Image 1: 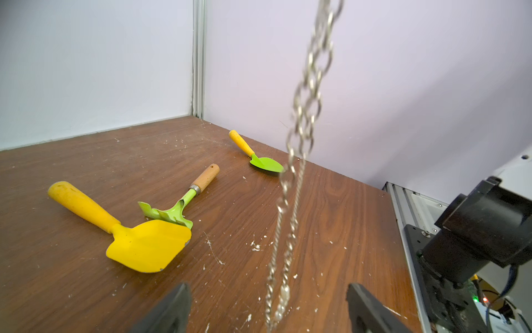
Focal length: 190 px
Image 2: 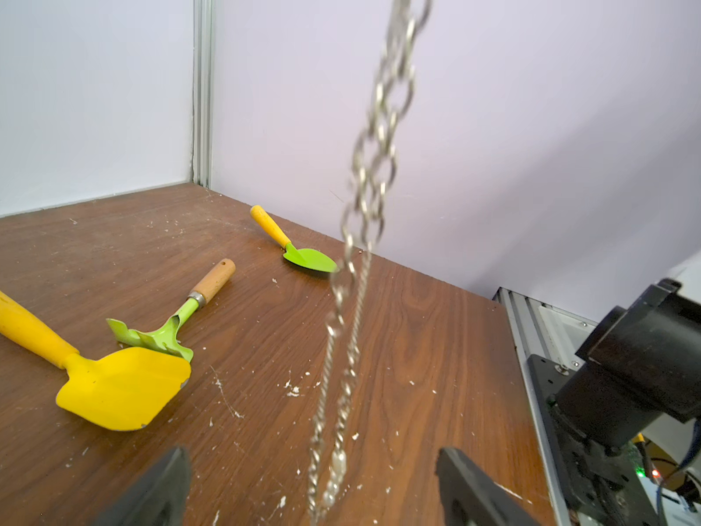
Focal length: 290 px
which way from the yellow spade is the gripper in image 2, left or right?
Right
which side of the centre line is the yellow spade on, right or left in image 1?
Left
